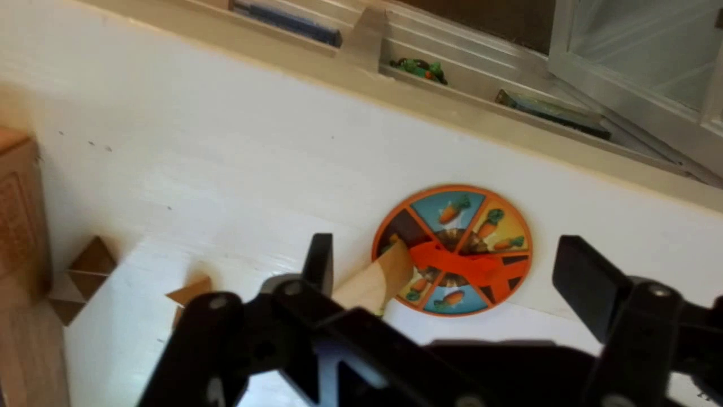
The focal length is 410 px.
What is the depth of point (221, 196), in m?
0.243
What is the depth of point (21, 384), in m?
0.267
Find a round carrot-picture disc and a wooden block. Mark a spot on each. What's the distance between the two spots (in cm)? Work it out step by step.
Round carrot-picture disc: pixel (463, 230), depth ≈ 24.6 cm
Wooden block: pixel (94, 262), depth ≈ 25.2 cm
Difference across the image ≈ 22.4 cm
Depth difference = 25.2 − 24.6 = 0.6 cm
Total distance = √(difference across the image² + depth difference²) = √(22.4² + 0.6²) = 22.4 cm
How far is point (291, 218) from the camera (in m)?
0.248
